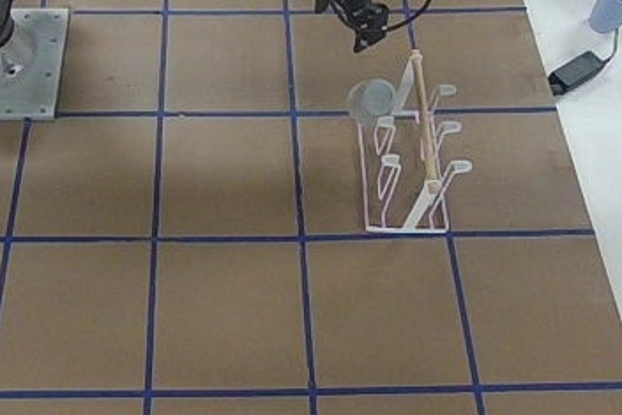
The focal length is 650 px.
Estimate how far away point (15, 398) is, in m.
0.944
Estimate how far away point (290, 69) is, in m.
1.225
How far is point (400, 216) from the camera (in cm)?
106.9
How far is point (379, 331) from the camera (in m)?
0.982
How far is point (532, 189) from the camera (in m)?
1.094
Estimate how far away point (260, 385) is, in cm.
95.0
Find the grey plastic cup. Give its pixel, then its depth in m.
(371, 99), 1.013 m
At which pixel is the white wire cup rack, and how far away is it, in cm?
(405, 173), 111.0 cm
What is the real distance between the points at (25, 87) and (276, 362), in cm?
65.4
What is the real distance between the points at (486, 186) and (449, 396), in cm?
35.5
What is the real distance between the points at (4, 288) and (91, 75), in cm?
42.1
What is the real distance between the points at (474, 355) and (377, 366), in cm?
14.5
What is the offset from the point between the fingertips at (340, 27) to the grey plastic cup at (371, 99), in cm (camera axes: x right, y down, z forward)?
5.7, 10.5, 4.1
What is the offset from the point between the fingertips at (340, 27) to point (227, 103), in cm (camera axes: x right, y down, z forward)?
-16.7, 9.9, 21.6
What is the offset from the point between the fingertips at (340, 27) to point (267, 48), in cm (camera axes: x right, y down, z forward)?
-8.9, -1.0, 27.7
